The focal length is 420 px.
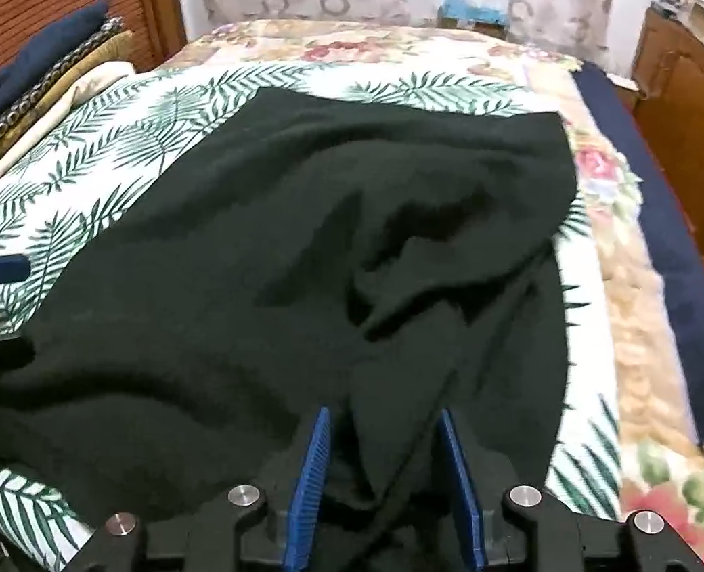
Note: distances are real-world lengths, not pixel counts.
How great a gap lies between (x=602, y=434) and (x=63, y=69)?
58.9cm

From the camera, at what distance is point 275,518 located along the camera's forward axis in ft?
0.240

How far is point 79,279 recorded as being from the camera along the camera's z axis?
181 mm

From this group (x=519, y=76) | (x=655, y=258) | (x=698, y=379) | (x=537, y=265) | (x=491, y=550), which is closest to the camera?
(x=491, y=550)

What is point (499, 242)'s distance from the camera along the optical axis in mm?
204

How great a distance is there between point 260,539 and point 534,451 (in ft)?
0.371

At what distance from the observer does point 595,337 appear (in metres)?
0.180

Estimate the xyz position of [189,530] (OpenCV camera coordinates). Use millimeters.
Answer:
(-35, 51, 73)

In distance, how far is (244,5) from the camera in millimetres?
1871

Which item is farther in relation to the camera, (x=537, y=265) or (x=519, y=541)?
(x=537, y=265)

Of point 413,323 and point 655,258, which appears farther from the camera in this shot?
point 655,258

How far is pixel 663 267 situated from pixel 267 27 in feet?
4.736

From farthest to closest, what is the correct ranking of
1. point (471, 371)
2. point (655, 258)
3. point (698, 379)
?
point (655, 258) → point (698, 379) → point (471, 371)

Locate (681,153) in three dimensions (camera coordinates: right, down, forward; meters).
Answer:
(1.271, -0.551, 1.214)

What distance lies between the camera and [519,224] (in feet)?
0.700

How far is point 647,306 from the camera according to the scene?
0.490 m

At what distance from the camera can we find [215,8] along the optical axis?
1.897 meters

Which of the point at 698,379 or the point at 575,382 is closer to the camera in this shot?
the point at 575,382

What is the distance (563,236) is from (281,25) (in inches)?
58.35

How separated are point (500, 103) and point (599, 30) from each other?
6.241ft

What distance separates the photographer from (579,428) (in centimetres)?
15.0

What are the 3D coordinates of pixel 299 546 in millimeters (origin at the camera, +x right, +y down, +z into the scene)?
(-11, 49, 69)
